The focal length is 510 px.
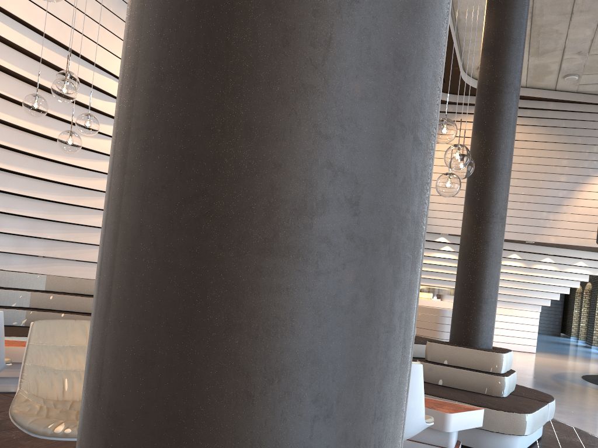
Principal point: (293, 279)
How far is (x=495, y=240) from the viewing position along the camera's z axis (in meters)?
4.53

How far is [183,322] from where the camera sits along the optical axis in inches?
17.7

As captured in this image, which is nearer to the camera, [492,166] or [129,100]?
[129,100]

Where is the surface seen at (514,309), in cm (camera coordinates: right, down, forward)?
(600, 81, 1397)

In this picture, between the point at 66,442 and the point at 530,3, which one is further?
the point at 530,3

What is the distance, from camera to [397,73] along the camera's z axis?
1.58ft

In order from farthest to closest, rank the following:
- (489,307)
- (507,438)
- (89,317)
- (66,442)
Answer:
(89,317)
(489,307)
(507,438)
(66,442)

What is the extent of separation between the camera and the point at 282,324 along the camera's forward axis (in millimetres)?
444

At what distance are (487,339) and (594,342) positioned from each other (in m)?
16.6

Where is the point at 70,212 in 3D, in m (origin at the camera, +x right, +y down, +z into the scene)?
(-2.20, -0.67, 5.09)

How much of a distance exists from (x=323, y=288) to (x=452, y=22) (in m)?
10.4

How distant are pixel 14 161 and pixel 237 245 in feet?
16.0

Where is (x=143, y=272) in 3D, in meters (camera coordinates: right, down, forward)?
(-0.14, -0.01, 0.47)

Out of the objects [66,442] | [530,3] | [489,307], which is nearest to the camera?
[66,442]

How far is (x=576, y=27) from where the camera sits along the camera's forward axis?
907 cm

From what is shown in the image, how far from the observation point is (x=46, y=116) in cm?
459

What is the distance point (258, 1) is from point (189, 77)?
0.29 feet

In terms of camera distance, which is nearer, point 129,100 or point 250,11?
point 250,11

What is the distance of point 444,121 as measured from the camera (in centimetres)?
341

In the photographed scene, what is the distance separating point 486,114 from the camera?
4.58m

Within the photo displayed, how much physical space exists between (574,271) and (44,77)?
1268 centimetres

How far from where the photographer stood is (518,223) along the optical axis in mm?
12024

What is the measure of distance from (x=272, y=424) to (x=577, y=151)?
532 inches
